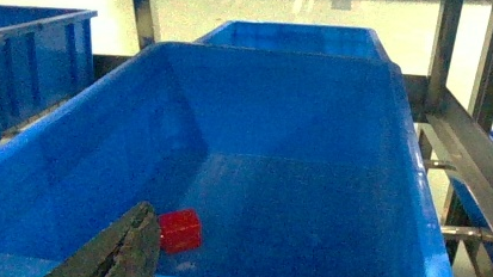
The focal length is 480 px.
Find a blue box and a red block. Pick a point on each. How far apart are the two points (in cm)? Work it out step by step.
Blue box: at (318, 276), depth ≈ 49.6 cm
Red block: at (179, 228), depth ≈ 49.9 cm
Offset across the image ≈ 15.2 cm
Depth offset = 49.9 - 49.6 = 0.3 cm
Total distance = √(offset across the image² + depth offset²) = √(15.2² + 0.3²) = 15.2 cm
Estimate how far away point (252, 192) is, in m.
0.624
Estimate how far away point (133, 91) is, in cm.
56.3
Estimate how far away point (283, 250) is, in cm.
53.1
